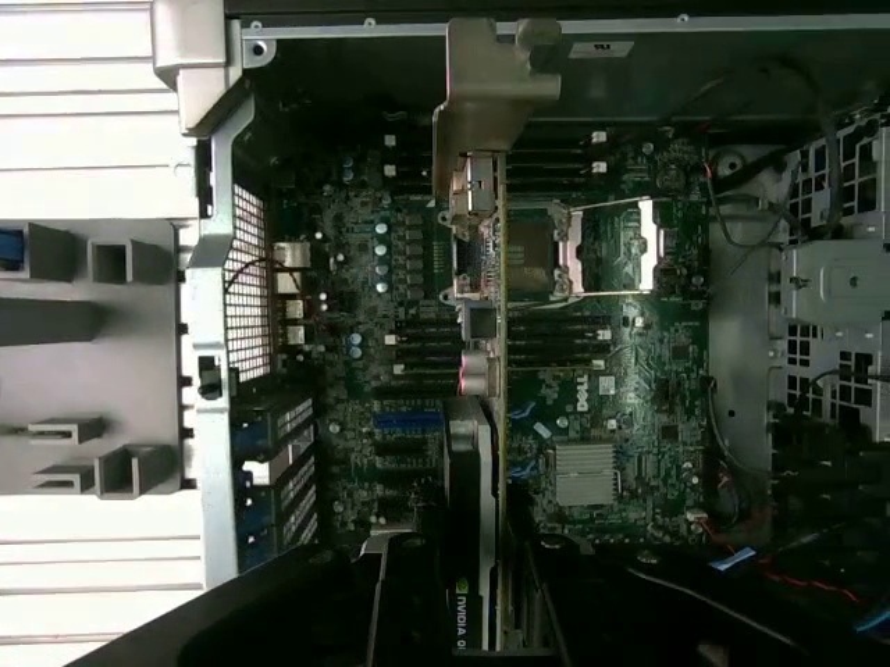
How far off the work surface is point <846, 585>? 2.1cm
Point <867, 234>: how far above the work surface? 5.7cm
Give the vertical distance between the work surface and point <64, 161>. 0.0cm
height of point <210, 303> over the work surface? 16.0cm
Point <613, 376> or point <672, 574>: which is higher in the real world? Point <672, 574>
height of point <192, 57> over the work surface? 16.0cm
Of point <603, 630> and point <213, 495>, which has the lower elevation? Point <213, 495>
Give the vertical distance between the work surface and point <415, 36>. 15.2cm
